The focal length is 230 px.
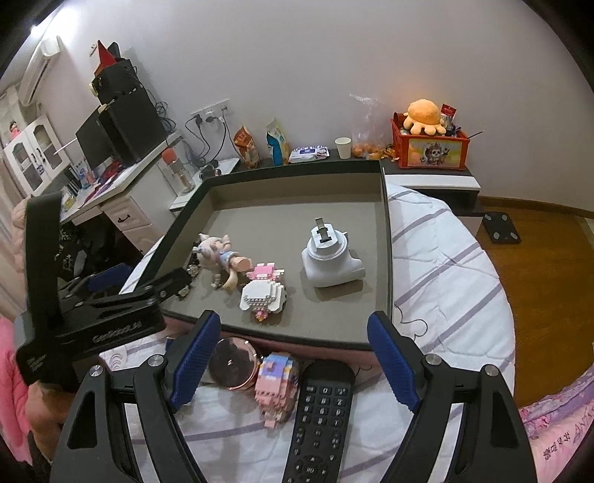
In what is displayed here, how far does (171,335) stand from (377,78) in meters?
1.144

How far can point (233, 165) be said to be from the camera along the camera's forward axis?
1.162 metres

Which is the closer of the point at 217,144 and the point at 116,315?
the point at 116,315

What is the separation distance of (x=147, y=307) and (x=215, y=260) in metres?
0.138

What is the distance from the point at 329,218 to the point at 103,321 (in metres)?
0.275

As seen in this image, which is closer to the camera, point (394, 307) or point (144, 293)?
point (144, 293)

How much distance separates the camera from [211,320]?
0.104 meters

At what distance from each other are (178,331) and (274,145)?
95.0 cm

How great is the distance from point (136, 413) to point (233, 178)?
370mm

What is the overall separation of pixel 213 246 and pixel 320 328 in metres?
0.148

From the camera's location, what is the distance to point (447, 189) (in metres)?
0.745

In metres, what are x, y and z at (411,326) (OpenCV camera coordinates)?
(0.111, 0.067, 0.186)

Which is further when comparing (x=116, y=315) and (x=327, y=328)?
(x=327, y=328)

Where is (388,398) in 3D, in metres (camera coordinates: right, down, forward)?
(0.080, 0.120, 0.153)

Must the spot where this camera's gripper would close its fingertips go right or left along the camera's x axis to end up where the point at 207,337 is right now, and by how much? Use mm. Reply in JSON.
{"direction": "left", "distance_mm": 40}

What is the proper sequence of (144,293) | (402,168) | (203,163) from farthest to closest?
(203,163), (402,168), (144,293)

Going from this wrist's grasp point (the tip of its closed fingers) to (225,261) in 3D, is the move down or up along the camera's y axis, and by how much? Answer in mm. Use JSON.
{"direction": "up", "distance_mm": 30}

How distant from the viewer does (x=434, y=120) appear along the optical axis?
68.3 centimetres

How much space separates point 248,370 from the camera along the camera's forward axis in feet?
0.516

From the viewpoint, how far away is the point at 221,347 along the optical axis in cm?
17.3

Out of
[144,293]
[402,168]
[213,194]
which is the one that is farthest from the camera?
[402,168]

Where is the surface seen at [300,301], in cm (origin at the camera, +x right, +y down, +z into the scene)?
(0.8, 4.8, 23.4)

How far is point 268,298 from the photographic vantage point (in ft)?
0.710

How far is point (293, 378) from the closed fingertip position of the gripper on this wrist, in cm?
7.2

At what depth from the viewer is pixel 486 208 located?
106.7cm

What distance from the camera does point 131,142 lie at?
2.709 ft

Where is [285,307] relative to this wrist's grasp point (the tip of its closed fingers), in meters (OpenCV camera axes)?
(-0.008, 0.018, 0.105)
